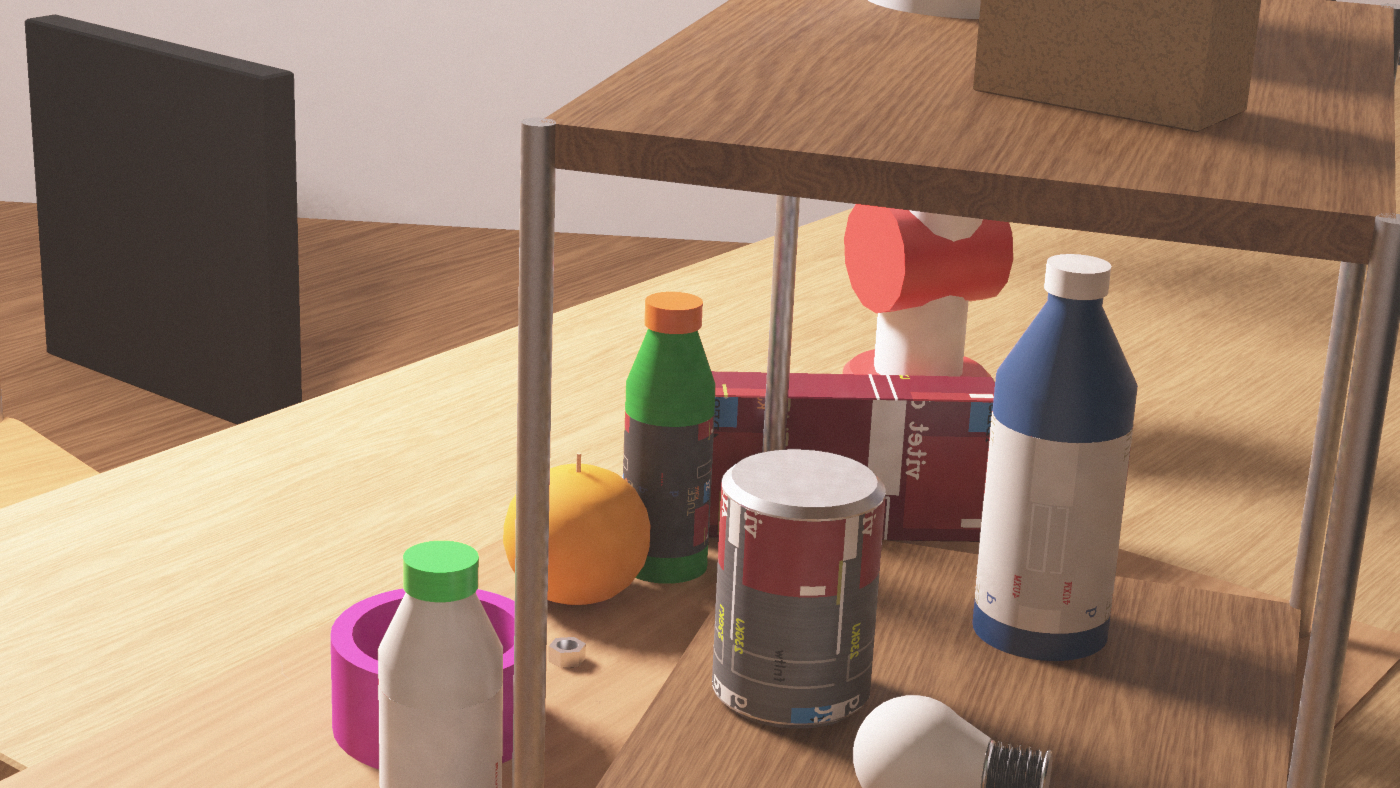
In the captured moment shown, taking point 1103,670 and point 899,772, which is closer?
point 899,772

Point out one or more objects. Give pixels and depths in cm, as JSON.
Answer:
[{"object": "can", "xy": [797, 587], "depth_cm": 97.9}]

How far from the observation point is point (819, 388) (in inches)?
48.15

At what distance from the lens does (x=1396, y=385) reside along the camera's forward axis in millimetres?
1524

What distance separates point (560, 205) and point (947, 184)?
378.1 centimetres

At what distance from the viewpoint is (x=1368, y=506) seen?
0.73 meters

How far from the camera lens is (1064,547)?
41.70 inches

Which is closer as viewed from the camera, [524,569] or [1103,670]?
[524,569]

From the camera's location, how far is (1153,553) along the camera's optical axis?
1.25 m

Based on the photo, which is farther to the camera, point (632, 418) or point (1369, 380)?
point (632, 418)

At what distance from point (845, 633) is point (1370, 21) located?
364 mm

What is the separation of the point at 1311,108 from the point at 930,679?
35.2cm

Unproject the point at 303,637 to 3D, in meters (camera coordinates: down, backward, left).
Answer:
(0.121, -1.106, 0.198)

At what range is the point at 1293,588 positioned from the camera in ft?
3.76

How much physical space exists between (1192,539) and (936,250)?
0.761 ft

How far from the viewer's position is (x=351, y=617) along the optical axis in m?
1.02

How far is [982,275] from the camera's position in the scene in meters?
1.37

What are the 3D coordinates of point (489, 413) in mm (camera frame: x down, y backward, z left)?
(12, -1405, 133)
